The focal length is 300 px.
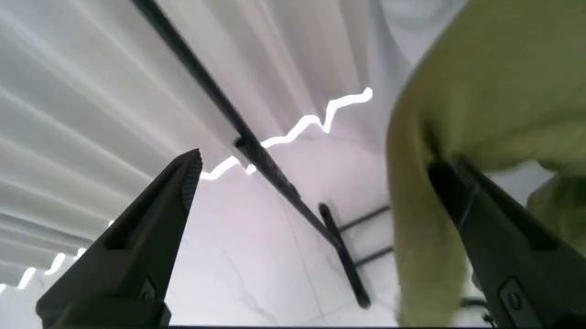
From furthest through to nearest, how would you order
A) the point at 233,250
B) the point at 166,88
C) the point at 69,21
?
1. the point at 233,250
2. the point at 166,88
3. the point at 69,21

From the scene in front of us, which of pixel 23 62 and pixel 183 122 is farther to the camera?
pixel 183 122

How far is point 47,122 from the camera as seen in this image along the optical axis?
3.277 ft

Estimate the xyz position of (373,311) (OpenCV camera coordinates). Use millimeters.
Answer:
(271, 477, 967)

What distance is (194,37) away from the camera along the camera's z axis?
95.6 cm

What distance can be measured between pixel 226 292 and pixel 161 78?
849 millimetres

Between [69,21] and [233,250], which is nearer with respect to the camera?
[69,21]

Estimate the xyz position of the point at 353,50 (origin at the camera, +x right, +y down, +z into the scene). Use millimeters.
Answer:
(259, -476, 1209)

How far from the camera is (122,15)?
2.711 ft

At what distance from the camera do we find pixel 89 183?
4.130 feet

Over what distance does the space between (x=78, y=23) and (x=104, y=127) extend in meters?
0.395

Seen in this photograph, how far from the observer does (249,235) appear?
127.7 cm

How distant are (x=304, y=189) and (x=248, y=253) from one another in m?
0.358

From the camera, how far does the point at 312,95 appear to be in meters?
1.303

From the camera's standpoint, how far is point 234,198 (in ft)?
4.614

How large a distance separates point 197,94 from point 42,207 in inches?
33.79

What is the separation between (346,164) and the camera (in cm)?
128.7

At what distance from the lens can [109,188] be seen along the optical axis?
1.322m

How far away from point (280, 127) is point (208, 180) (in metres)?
0.468

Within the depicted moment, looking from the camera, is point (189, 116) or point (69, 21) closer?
point (69, 21)

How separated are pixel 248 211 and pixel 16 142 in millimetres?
878

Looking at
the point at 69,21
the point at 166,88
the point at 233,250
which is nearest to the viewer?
the point at 69,21

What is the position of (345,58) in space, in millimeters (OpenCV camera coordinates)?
(228, -448, 1225)
